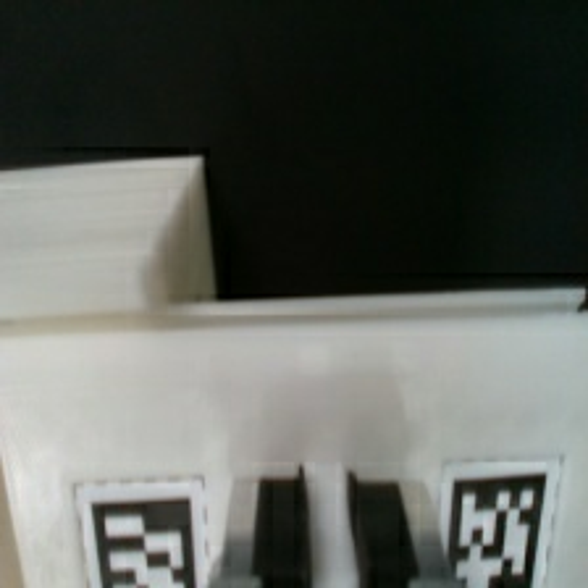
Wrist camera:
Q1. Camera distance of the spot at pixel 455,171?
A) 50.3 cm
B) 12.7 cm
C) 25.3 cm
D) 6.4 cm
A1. B)

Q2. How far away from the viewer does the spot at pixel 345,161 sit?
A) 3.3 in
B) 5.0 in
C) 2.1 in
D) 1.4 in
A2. B)

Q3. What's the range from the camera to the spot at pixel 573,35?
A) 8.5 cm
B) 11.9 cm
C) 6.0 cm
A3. B)

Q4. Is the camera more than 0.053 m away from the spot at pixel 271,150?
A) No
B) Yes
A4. B)

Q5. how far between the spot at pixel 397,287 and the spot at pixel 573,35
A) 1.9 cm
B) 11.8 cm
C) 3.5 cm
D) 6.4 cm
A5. D)

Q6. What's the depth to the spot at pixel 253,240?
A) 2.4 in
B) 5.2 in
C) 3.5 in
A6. B)

